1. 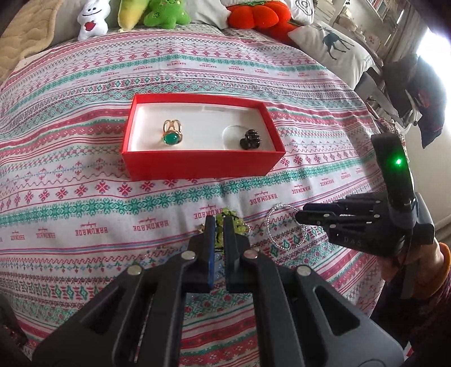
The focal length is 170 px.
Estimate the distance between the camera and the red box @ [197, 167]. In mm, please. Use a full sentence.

Looking through the camera, the red box @ [197, 167] is about 186 mm away.

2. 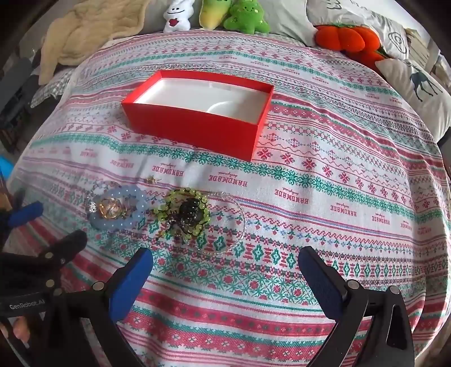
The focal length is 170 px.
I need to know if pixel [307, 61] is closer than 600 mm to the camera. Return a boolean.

true

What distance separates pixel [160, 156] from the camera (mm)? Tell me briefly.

The distance between the lens and pixel [160, 156] is 195 mm.

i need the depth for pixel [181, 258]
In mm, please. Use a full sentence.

Seen from the camera, pixel [181, 258] lies at a depth of 149 mm.

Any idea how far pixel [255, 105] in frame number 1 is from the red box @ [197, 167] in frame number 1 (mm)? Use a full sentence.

The 3D distance between pixel [255, 105] in frame number 1 and the red box @ [197, 167] in frame number 1 comes to 128 mm.

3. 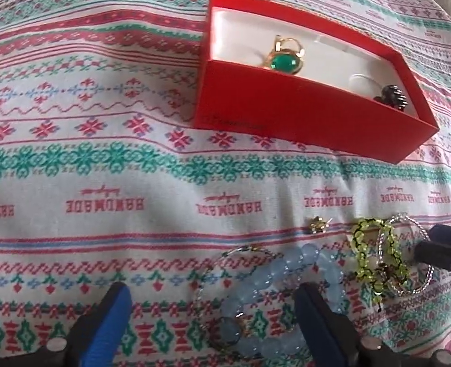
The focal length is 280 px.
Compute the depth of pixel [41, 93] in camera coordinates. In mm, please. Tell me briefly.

The camera is separated from pixel [41, 93] by 145 mm.

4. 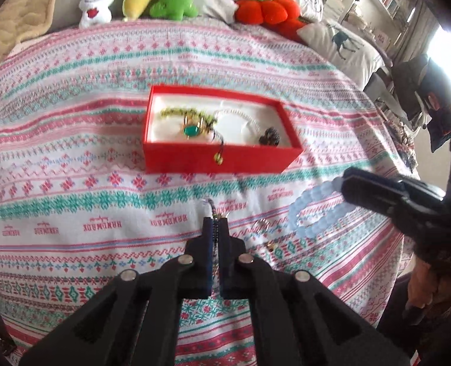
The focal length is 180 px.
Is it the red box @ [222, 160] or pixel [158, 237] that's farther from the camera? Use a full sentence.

Of the red box @ [222, 160] and pixel [158, 237], the more remote from the camera is the red box @ [222, 160].

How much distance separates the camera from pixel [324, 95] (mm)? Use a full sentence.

From the look of it, pixel [324, 95] is 414 mm from the camera.

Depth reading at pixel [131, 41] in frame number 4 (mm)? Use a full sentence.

From the look of it, pixel [131, 41] in frame number 4 is 262 mm from the camera.

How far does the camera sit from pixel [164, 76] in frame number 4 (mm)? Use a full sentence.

The scene depth at pixel [164, 76] in frame number 4 is 247 mm.

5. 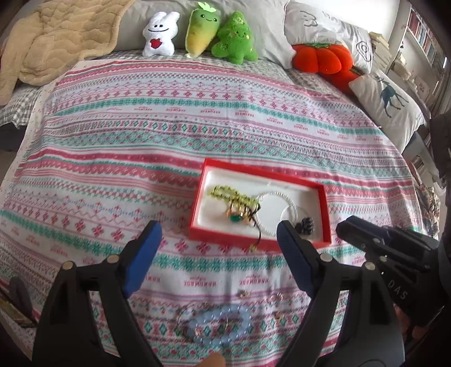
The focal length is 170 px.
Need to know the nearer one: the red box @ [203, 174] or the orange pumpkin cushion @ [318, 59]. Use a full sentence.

Between the red box @ [203, 174] and the orange pumpkin cushion @ [318, 59], the one more in the foreground is the red box.

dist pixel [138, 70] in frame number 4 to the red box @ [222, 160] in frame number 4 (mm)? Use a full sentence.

The straight-line distance between pixel [138, 70] in frame number 4 and the red box @ [222, 160] in frame number 4 is 216 mm.

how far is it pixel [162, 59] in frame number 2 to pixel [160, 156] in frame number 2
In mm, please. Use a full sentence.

The distance separating pixel [162, 59] in frame number 2 and pixel [160, 156] in frame number 2 is roughly 326 mm.

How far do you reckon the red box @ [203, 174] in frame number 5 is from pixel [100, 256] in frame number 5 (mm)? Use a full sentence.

The Euclidean distance from the red box @ [203, 174] in frame number 5 to pixel [100, 256] in frame number 5 measures 170 mm.

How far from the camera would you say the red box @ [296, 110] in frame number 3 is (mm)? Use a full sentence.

The distance between the lens and the red box @ [296, 110] in frame number 3 is 165 mm.

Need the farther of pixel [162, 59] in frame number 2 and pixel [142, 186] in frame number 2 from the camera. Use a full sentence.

Comparing how far pixel [162, 59] in frame number 2 and pixel [142, 186] in frame number 2 are from the camera, the farther is pixel [162, 59] in frame number 2.

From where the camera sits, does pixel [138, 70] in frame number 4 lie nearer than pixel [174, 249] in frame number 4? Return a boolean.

false

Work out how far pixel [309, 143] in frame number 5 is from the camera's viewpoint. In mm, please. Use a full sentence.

The scene depth at pixel [309, 143] in frame number 5 is 349 mm.

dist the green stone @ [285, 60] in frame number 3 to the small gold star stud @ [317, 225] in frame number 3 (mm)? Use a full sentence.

Taking depth into account, the green stone @ [285, 60] in frame number 3 and the small gold star stud @ [317, 225] in frame number 3 are 103 mm apart.

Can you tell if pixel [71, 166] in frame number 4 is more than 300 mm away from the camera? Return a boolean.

false

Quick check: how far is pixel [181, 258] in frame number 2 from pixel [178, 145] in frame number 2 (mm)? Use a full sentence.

The actual distance between pixel [181, 258] in frame number 2 and pixel [178, 145] in frame number 2 is close to 135 mm.

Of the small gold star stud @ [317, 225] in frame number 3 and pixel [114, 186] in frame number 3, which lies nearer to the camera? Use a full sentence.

Of the small gold star stud @ [317, 225] in frame number 3 and pixel [114, 186] in frame number 3, the lower depth value goes to pixel [114, 186] in frame number 3.

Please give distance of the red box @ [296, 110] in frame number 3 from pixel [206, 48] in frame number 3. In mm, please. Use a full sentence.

Measured point to point, the red box @ [296, 110] in frame number 3 and pixel [206, 48] in frame number 3 are 65 mm apart.

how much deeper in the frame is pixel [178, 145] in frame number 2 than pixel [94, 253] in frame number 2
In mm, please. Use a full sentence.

Relative to pixel [94, 253] in frame number 2, pixel [178, 145] in frame number 2 is further back by 66 mm.

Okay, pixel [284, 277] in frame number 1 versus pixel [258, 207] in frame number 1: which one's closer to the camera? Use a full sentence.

Of pixel [284, 277] in frame number 1 and pixel [258, 207] in frame number 1, the lower depth value goes to pixel [284, 277] in frame number 1.

